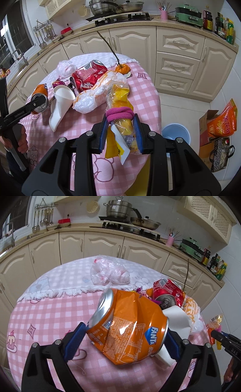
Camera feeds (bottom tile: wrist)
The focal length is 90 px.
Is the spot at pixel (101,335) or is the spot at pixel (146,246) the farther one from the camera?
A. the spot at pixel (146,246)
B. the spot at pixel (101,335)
A.
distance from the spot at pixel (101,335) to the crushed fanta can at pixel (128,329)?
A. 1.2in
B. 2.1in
A.
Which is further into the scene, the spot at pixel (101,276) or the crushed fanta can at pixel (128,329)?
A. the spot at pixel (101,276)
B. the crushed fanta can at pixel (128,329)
A.
